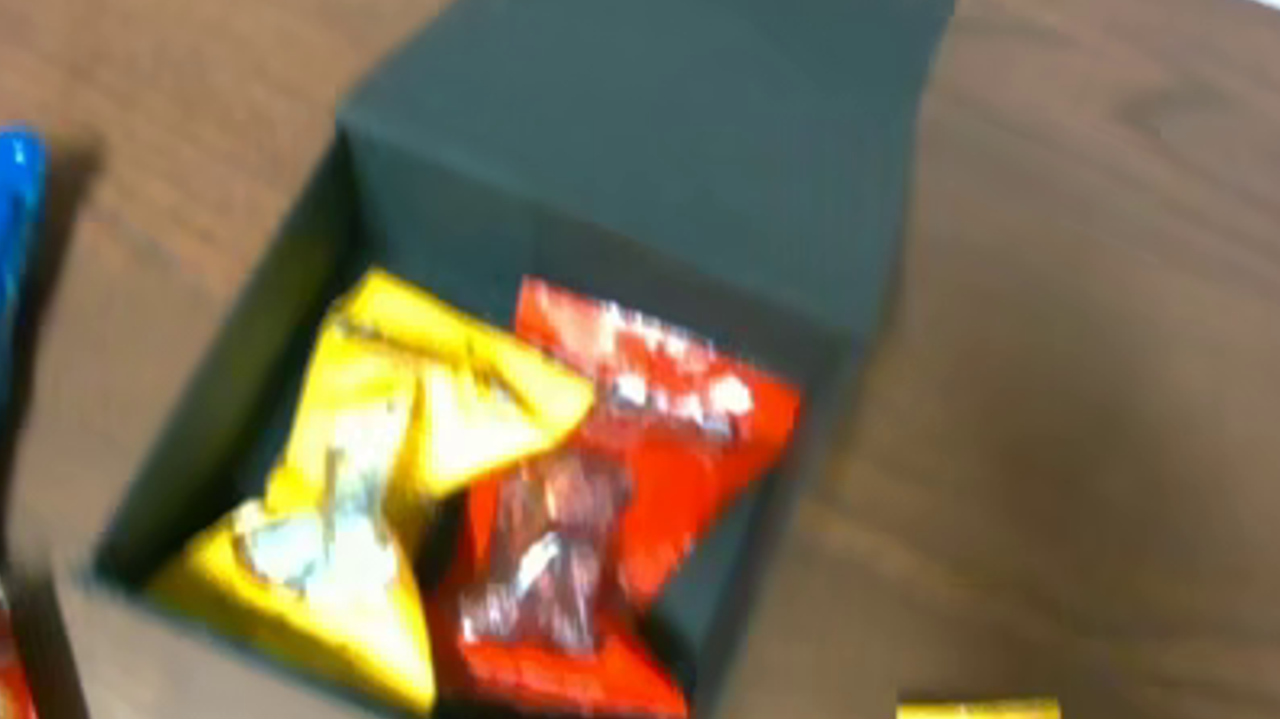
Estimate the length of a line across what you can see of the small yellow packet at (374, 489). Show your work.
Actual size ~ 13.8 cm
Edge pixels: (284, 658), (466, 317)
Size in the image = sqrt((466 - 284)**2 + (658 - 317)**2) = 387 px
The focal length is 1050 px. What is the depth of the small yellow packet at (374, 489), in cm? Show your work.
Depth = focal length * actual size / size in the image = 1050 * 13.8 / 387 = 37.4 cm
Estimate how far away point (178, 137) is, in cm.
44.5
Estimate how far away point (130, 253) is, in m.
0.428
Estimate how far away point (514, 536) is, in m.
0.359
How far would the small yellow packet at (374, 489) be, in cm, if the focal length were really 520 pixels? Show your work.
Depth = focal length * actual size / size in the image = 520 * 13.8 / 387 = 18.5 cm
